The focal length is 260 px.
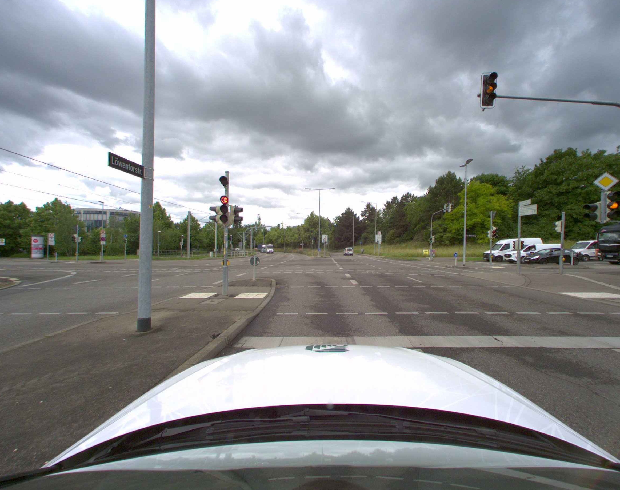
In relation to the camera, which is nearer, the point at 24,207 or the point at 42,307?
the point at 42,307

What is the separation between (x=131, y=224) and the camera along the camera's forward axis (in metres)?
59.7

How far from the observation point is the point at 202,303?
716 cm

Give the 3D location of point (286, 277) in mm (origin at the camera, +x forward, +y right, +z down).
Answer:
(13520, -1181, 1649)

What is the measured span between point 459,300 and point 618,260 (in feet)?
83.9

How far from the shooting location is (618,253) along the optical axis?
20598 mm

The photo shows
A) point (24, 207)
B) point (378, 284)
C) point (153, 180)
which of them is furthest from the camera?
point (24, 207)

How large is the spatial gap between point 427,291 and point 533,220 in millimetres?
50136

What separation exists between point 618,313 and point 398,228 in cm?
6755

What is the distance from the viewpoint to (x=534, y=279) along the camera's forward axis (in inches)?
436

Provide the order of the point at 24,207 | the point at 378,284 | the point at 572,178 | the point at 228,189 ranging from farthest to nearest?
1. the point at 24,207
2. the point at 572,178
3. the point at 378,284
4. the point at 228,189

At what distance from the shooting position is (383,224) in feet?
258

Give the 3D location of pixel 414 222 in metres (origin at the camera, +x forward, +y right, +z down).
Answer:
(58.40, 24.18, -4.97)

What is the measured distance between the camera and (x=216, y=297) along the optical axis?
814 centimetres

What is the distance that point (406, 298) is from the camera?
753 centimetres

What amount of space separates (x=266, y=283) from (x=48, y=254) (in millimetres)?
68683

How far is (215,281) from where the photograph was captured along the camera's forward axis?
477 inches

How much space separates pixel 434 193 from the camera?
52.9m

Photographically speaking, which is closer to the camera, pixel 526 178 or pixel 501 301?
pixel 501 301

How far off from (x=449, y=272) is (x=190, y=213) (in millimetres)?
71125

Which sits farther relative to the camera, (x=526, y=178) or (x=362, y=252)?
(x=362, y=252)

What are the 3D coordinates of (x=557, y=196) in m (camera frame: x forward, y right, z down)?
(40.90, 41.20, -7.94)

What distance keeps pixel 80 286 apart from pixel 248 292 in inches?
328
